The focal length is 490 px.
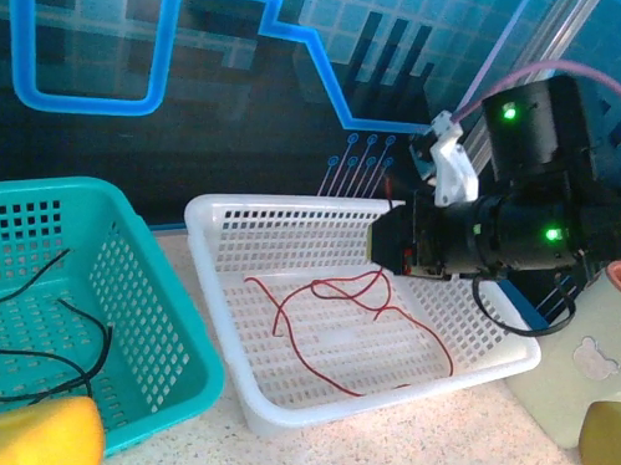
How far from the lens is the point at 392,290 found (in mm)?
658

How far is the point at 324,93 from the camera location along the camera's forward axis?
0.610 meters

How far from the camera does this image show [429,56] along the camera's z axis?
651mm

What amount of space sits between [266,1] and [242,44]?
0.049m

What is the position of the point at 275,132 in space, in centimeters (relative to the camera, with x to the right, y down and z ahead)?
(-4.3, -12.5, 61.5)

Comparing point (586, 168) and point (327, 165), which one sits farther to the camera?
point (327, 165)

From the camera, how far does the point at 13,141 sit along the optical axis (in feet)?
1.533

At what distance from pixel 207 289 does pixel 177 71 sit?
0.756ft

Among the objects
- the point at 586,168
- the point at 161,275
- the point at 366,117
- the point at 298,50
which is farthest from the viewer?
the point at 366,117

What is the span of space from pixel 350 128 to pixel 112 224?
350 mm

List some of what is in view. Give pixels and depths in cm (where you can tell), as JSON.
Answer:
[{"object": "black cable", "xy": [14, 295]}, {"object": "teal basket", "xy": [171, 349], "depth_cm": 39.8}]

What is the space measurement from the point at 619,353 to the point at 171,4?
1.852ft

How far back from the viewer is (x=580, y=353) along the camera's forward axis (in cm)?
52.3

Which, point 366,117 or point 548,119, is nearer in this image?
point 548,119

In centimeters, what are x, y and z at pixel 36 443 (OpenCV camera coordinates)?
(-4.3, 3.3, 7.7)

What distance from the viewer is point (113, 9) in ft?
1.419

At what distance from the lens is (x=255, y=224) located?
1.799ft

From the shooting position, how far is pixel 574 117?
0.950 feet
